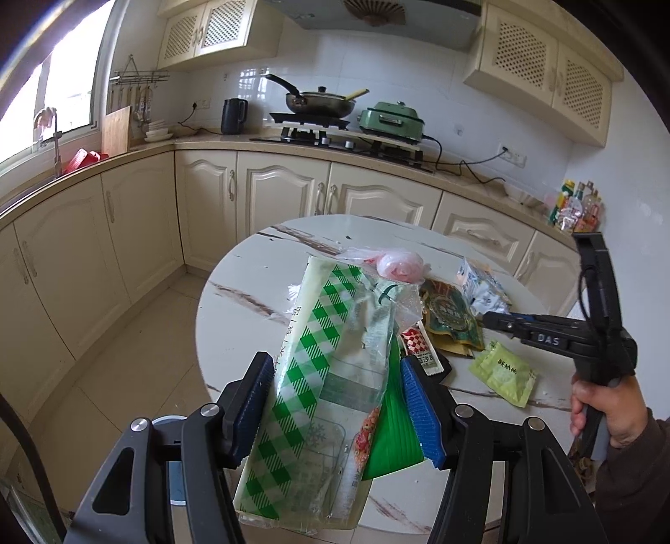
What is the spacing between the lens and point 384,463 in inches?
3.27

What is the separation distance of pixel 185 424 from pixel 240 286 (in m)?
0.33

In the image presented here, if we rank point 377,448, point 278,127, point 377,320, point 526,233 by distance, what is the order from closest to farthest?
point 377,448 → point 377,320 → point 526,233 → point 278,127

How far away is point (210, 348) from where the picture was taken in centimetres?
27.8

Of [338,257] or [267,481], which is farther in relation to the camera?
[338,257]

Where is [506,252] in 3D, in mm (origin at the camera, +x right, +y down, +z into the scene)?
(683, -169, 899)

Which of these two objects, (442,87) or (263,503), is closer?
(263,503)

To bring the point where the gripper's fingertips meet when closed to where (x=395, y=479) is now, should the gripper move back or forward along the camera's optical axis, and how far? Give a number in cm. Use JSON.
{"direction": "forward", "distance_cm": 6.4}

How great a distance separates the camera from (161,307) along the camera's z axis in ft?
3.96

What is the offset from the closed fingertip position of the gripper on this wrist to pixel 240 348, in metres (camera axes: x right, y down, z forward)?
(-0.111, 0.028, 0.156)

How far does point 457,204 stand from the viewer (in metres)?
0.86

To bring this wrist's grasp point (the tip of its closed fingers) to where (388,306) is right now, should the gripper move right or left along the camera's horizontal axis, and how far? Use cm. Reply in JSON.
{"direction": "right", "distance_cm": 2.6}

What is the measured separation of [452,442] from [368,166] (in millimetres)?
957

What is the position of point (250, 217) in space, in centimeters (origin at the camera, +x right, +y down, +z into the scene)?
(-39.6, -34.9, 113.4)

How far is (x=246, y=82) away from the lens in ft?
4.00

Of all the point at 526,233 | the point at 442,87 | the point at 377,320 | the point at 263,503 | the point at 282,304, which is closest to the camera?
the point at 263,503

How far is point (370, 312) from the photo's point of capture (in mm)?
125

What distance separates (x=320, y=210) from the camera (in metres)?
1.03

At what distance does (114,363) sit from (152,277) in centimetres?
50.7

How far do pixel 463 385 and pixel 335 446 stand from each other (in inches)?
10.38

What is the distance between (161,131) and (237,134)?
0.52m

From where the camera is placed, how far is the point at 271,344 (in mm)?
300

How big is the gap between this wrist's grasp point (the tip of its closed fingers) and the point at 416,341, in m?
0.20

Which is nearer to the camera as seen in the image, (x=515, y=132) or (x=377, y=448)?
(x=377, y=448)

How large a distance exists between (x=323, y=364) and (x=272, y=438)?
3.6 cm

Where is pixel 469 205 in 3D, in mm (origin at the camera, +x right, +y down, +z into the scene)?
(487, -327, 848)

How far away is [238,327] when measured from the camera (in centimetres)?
31.1
